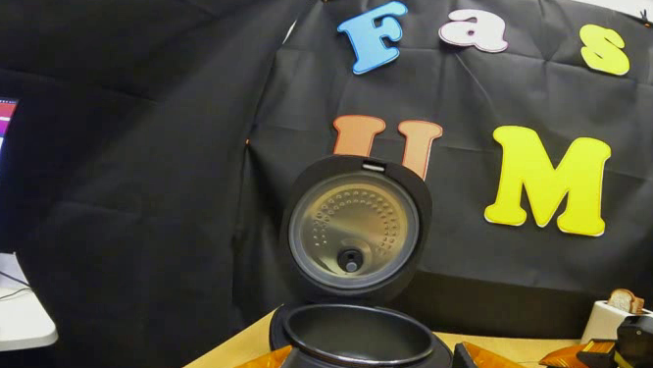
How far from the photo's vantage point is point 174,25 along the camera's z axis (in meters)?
0.710

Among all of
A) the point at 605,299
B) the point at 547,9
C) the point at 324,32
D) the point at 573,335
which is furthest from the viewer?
the point at 324,32

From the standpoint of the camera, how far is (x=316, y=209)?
1.332 feet

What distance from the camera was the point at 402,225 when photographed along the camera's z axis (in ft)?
1.386

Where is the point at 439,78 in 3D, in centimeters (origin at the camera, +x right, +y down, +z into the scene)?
(30.7, -35.4, 80.1)

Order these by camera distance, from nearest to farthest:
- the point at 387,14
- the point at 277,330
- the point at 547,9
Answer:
the point at 277,330 < the point at 547,9 < the point at 387,14

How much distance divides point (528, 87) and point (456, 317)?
71.6 centimetres

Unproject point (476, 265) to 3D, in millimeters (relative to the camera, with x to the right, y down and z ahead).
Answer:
(346, 213, 639)

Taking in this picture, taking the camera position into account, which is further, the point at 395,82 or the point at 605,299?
the point at 395,82

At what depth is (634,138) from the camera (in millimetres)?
490

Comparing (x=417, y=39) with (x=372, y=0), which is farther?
(x=372, y=0)

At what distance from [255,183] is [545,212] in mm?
787

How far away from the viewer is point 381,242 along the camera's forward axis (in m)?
0.429

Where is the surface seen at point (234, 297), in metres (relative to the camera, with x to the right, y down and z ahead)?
(-0.290, 0.375, 0.852)

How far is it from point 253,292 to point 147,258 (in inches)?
13.10

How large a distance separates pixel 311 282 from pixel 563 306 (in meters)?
0.638

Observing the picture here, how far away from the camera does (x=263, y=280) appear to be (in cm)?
85.0

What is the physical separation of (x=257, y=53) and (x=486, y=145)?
0.791 m

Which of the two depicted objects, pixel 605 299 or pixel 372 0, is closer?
pixel 605 299

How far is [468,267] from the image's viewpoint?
2.115ft

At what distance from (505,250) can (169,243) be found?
2.843ft

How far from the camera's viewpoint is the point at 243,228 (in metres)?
0.883

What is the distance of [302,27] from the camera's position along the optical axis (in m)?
1.042
